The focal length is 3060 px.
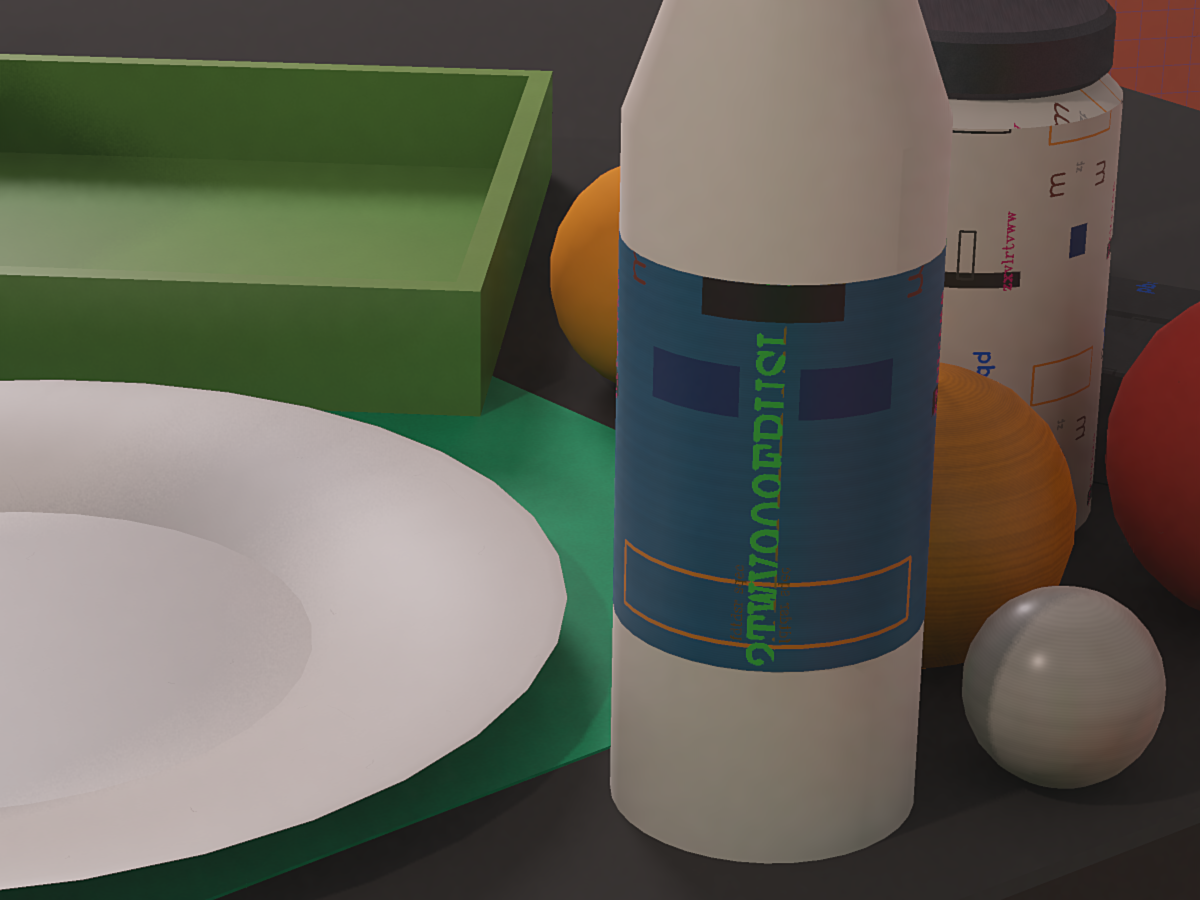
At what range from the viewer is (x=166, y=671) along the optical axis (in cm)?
64.0

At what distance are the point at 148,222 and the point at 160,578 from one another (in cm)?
26.8

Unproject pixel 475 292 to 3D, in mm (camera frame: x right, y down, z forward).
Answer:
(-32, -40, 778)

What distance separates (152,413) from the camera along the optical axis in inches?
29.47

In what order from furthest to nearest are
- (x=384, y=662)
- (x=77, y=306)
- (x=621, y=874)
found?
(x=77, y=306), (x=384, y=662), (x=621, y=874)

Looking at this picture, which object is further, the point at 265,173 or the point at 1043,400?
the point at 265,173

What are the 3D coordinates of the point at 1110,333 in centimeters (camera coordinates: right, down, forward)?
(12.8, -2.9, 76.9)

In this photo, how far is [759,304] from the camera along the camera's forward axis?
21.11 inches

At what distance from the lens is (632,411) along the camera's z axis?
56.2 cm

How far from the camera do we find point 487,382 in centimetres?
80.6

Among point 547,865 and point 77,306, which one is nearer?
point 547,865

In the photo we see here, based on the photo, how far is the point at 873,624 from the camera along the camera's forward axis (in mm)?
565

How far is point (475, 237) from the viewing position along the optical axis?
81.9 centimetres

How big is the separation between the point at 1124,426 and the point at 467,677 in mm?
157

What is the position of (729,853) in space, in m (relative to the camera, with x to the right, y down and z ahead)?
(0.024, 0.076, 0.578)

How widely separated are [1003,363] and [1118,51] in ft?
10.921

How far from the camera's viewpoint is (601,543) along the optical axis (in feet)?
2.346

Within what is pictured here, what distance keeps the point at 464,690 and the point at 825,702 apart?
81 millimetres

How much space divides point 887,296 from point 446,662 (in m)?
0.137

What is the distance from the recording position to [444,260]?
900 millimetres

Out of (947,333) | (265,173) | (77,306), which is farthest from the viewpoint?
(265,173)

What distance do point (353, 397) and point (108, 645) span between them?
6.14 inches

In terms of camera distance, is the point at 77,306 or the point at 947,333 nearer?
the point at 947,333
